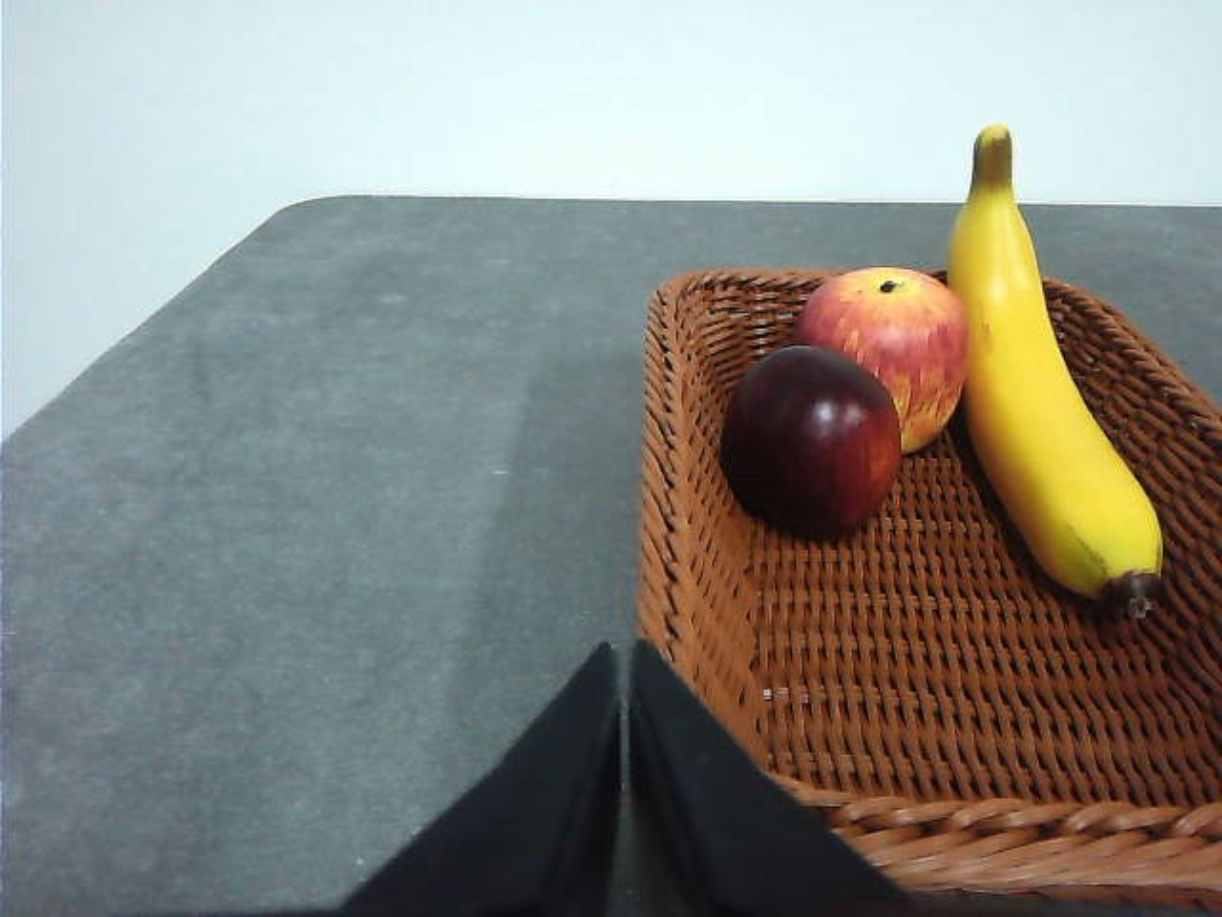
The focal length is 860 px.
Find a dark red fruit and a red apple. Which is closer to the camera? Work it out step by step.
Dark red fruit: pixel (812, 436), depth: about 29.1 cm
Red apple: pixel (888, 342), depth: about 32.9 cm
Depths: 29.1 < 32.9
Closer: dark red fruit
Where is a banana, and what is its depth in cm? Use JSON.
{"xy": [1032, 383], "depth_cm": 32.9}
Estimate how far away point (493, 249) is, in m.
0.607
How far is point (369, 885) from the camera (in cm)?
7.0
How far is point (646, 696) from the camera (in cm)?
10.3
